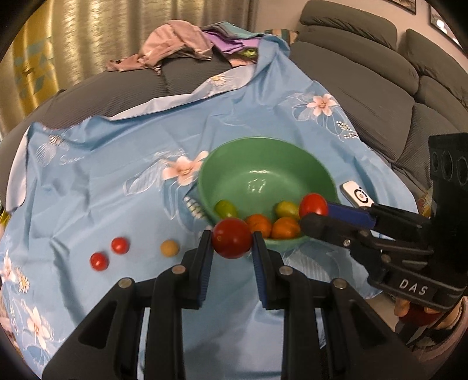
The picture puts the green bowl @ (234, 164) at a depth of 32.4 centimeters.
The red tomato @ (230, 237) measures 2.6 centimeters across.
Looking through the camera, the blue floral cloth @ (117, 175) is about 33.2 centimeters away.
